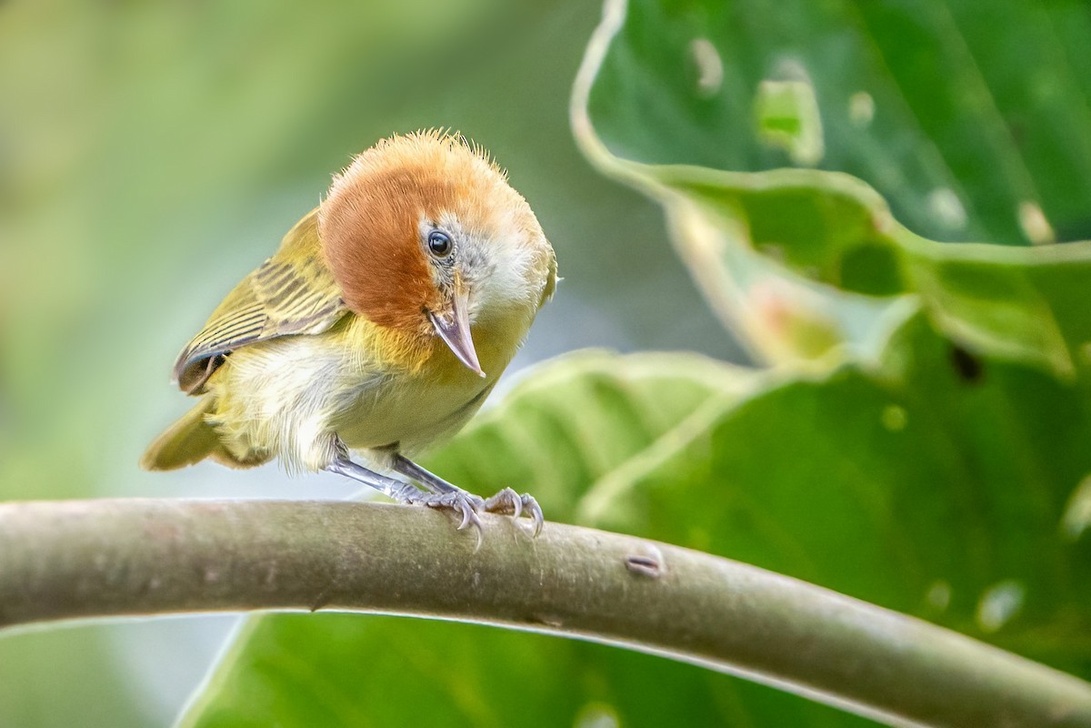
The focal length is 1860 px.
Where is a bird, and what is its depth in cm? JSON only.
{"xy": [373, 328], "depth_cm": 27.0}
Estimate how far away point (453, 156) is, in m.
0.28
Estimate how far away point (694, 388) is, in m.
0.33
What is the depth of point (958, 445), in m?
0.29
